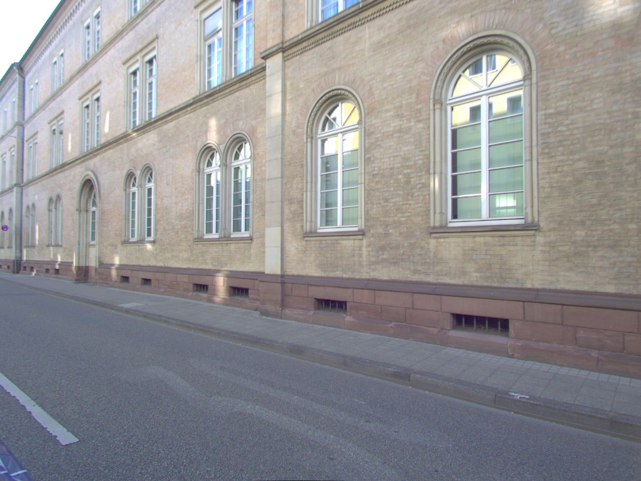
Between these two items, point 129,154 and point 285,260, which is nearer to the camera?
point 285,260

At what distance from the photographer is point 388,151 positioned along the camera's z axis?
7.10 m

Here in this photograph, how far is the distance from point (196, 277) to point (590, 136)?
9807 millimetres

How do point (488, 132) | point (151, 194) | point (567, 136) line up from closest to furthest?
point (567, 136) → point (488, 132) → point (151, 194)

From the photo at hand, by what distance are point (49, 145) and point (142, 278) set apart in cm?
1457

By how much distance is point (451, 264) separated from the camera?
631 centimetres

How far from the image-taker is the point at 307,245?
8351 millimetres

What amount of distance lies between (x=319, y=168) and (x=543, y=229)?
4463mm

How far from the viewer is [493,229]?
5900 mm

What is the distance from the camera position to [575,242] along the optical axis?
5289 mm

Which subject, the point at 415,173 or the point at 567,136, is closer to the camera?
the point at 567,136

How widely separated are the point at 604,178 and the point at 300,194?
525 cm

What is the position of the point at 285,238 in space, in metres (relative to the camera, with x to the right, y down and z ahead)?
(-0.79, -0.04, 8.81)

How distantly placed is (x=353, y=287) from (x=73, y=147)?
739 inches

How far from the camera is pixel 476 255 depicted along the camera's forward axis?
20.0 ft

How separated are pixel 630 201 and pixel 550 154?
106 cm

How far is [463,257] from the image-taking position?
6.23 meters

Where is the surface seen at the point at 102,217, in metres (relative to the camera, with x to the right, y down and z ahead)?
(-9.38, -0.97, 16.82)

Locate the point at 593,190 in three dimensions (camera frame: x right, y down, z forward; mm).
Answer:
(3404, -610, 5143)

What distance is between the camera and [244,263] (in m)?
10.3

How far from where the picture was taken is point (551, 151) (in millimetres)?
5480

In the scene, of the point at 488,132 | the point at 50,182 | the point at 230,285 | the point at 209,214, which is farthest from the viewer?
the point at 50,182

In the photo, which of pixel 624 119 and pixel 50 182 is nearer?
pixel 624 119
